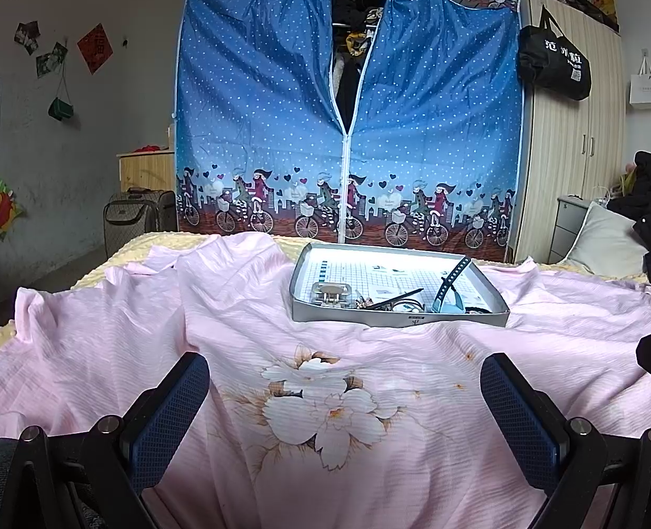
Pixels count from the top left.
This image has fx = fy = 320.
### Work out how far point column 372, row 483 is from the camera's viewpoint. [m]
Approx. 0.194 metres.

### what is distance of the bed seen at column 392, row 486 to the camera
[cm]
Approx. 19.2 centimetres.

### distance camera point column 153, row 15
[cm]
Approx. 190.8 centimetres.

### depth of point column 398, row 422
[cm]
Approx. 24.9 centimetres.

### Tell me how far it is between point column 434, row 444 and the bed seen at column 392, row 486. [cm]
Approx. 5.5 centimetres.

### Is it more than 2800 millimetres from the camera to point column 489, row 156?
No.

